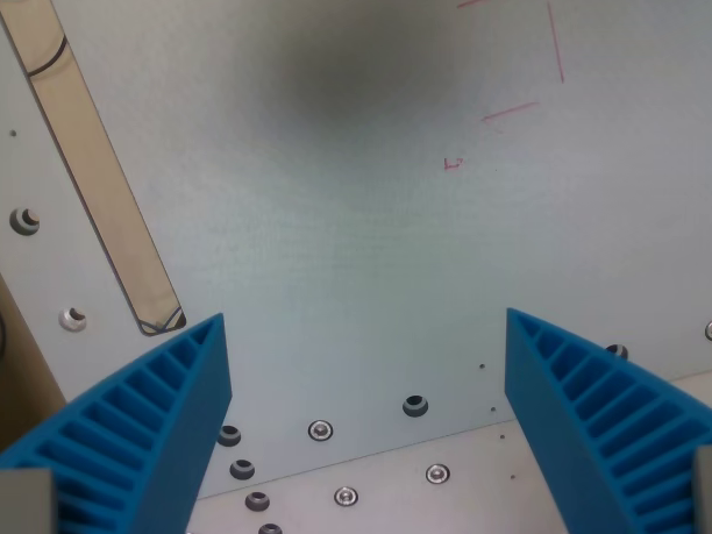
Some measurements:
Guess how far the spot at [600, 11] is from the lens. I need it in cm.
Maybe 40.3 centimetres.
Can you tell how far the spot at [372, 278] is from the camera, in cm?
46.3 centimetres or so.
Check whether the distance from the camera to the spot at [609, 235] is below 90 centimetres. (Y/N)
Y.
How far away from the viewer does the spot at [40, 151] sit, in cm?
Close to 42.4 centimetres.
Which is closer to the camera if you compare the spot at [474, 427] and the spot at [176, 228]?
The spot at [176, 228] is closer to the camera.
